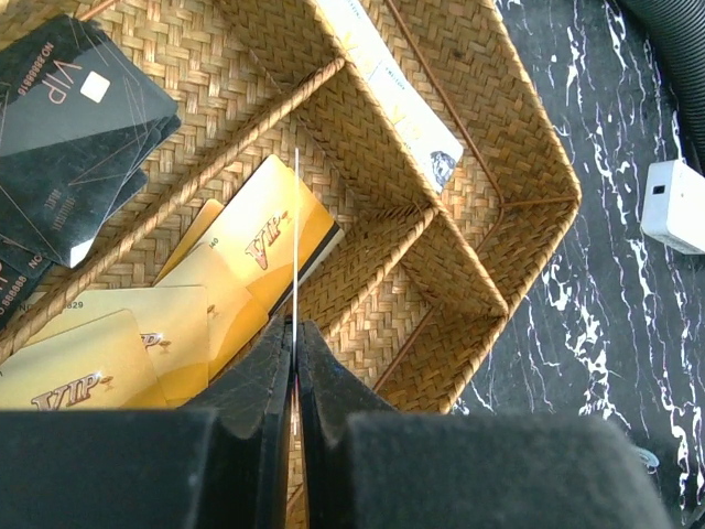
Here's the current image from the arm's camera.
The camera is separated from the point at <701, 452> by 57.2 cm.
Measured in 3D, the distance from the point at <364, 65> to the point at <109, 41> is 14.3 cm.
The photo places the point at <510, 352> at a depth of 37.7 cm.
